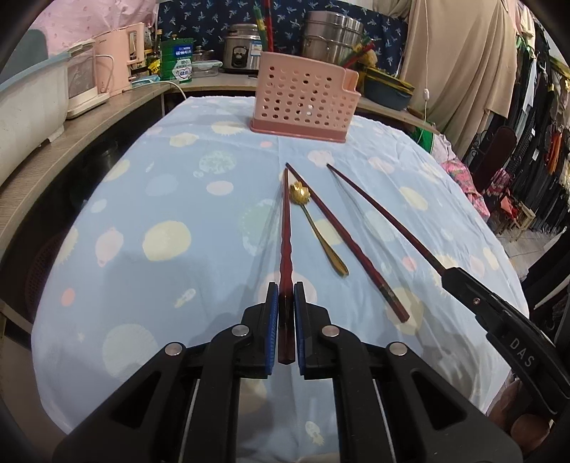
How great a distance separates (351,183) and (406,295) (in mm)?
161

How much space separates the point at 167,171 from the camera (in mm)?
243

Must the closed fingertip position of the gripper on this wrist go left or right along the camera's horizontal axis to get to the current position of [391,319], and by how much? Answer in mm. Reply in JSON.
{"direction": "right", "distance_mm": 89}

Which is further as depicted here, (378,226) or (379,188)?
(379,188)

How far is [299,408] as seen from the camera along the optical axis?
0.345ft

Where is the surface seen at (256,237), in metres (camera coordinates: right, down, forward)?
(-0.027, 0.005, 0.198)

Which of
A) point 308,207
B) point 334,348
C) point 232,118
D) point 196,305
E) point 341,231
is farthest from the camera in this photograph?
point 232,118

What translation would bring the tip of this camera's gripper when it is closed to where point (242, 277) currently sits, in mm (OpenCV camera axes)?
(-34, 2, 38)

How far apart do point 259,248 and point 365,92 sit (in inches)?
37.62

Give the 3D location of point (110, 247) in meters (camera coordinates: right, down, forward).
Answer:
(-0.165, 0.015, 0.157)

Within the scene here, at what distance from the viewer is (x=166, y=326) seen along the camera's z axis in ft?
0.420

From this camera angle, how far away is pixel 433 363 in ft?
0.429

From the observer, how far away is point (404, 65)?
84.0 centimetres

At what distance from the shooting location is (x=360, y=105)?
661 mm

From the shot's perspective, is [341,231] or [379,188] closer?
[341,231]

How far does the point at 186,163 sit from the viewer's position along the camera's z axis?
25.7 cm

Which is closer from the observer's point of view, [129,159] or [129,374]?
[129,374]

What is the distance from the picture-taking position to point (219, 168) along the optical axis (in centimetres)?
26.0

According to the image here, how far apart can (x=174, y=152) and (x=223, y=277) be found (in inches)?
8.37

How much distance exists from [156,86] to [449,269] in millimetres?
766

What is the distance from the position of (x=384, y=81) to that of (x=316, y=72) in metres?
0.627

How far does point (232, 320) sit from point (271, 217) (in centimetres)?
10.9

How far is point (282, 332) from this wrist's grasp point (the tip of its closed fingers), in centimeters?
3.0

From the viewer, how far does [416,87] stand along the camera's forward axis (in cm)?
91.0

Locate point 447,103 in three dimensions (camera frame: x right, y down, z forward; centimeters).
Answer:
(103.0, -81.4, 92.5)

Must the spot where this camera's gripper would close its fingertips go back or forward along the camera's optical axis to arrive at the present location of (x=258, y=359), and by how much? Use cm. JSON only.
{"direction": "back", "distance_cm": 6.4}

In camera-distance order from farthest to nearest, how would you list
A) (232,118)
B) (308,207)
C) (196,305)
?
(232,118)
(308,207)
(196,305)
